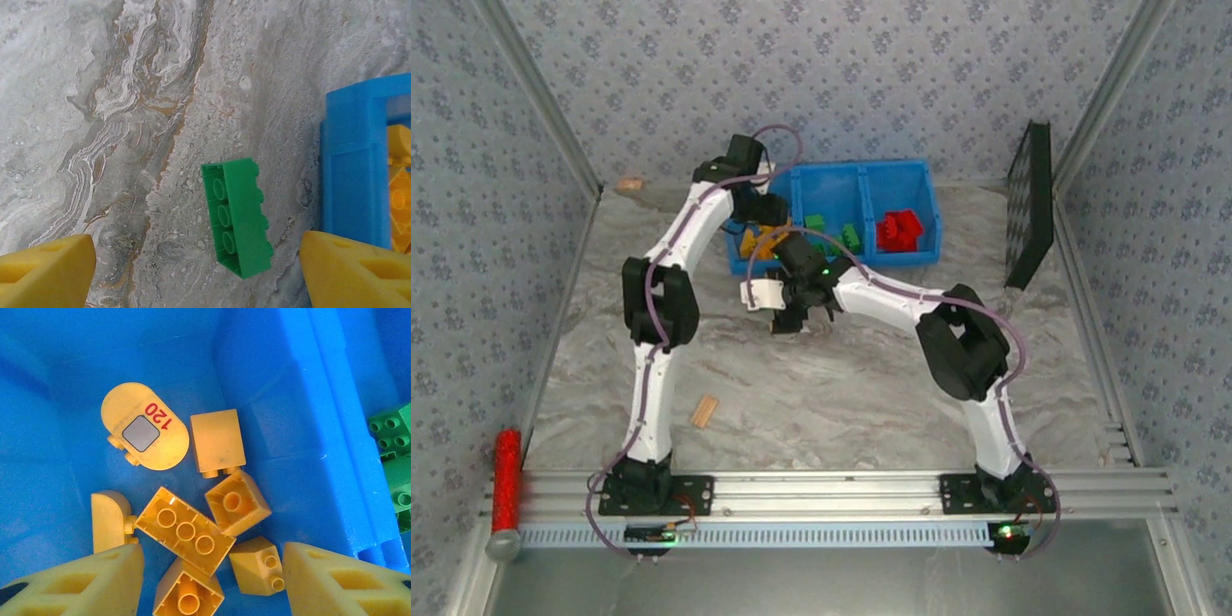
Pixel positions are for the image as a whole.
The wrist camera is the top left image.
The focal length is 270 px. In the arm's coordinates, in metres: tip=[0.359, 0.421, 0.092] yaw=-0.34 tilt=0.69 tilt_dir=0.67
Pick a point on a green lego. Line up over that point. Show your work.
Green lego: at (237, 216)
Going straight down, the gripper lands at: (150, 220)
Error right in the image ≈ 0.039 m
Error up in the image ≈ 0.003 m
Image right, in the arm's axes = (cos(yaw), sin(yaw)) = (cos(-0.34), sin(-0.34)) = (0.943, -0.333)
Image up, in the arm's axes = (-sin(yaw), cos(yaw)) = (0.333, 0.943)
Move = error right × image right + error up × image up = 0.039 × (0.943, -0.333) + 0.003 × (0.333, 0.943) = (0.038, -0.010) m
Target = tip + move = (0.359, 0.421) + (0.038, -0.010) = (0.397, 0.411) m
Length of the move = √(0.038² + (-0.010)²) = 0.039 m
Lined up before moving (within 0.02 m)? 0.039 ≥ 0.02, so no
